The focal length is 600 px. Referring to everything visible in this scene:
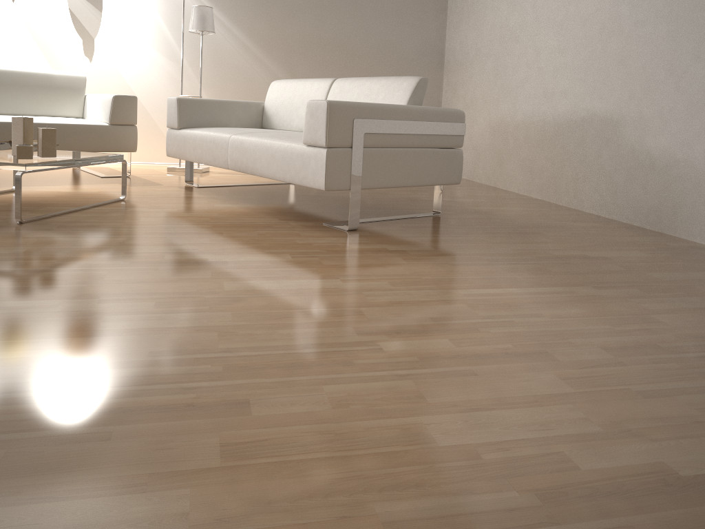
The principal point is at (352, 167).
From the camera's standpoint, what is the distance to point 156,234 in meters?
2.44

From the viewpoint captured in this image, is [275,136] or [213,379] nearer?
[213,379]

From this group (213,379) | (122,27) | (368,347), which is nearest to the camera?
(213,379)

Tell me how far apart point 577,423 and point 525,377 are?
190 millimetres

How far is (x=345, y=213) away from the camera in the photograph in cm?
317

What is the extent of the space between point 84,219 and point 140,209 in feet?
1.18

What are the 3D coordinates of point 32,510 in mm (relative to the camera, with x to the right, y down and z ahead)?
(-410, 437, 771)

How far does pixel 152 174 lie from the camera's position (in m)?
4.52

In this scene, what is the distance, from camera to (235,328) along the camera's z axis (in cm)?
144

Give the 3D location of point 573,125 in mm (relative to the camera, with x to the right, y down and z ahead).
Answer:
(1401, -272, 3816)

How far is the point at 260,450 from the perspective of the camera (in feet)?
3.06

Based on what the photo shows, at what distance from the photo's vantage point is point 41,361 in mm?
1210

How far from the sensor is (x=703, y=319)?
1.68 m

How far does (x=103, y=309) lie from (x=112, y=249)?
2.24 feet

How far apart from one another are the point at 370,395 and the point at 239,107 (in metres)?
3.15

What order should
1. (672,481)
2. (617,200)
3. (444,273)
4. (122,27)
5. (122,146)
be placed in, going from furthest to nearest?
(122,27) > (122,146) > (617,200) > (444,273) > (672,481)

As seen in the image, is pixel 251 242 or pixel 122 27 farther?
pixel 122 27

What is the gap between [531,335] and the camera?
1.50 meters

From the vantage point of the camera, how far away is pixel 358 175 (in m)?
2.70

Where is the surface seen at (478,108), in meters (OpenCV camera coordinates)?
(1.08, -0.51, 5.13)

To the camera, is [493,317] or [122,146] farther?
[122,146]

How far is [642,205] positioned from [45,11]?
15.5 ft

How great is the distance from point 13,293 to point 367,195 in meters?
2.51
